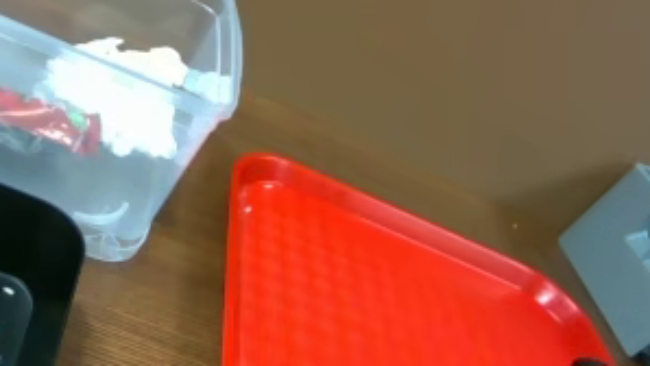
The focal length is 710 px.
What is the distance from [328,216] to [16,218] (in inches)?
10.03

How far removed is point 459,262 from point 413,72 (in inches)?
6.72

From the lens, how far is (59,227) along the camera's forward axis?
303mm

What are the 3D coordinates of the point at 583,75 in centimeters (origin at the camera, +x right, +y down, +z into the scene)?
(22.0, -9.5, 64.6)

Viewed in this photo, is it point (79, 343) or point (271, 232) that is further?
point (271, 232)

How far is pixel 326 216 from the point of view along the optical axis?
20.24 inches

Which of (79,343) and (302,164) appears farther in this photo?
(302,164)

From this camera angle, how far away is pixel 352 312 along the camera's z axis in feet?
1.437

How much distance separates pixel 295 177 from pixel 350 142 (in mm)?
143

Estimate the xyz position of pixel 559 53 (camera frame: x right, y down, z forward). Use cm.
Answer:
(19.7, -11.2, 63.2)

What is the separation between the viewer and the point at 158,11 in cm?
45.8

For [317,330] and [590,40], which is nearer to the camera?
[317,330]

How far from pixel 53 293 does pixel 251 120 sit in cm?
30.0

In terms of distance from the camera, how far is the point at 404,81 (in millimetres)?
633

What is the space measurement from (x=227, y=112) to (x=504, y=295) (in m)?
0.320

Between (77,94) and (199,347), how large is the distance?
0.137 m

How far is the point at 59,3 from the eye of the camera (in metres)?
0.447

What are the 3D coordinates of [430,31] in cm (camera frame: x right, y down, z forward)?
(8.7, -12.8, 60.9)

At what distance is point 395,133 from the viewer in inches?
26.05

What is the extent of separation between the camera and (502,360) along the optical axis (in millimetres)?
486

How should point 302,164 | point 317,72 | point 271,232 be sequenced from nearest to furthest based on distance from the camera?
point 271,232, point 302,164, point 317,72

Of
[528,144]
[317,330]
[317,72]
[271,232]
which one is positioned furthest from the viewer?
[528,144]

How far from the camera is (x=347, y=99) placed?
0.637 meters
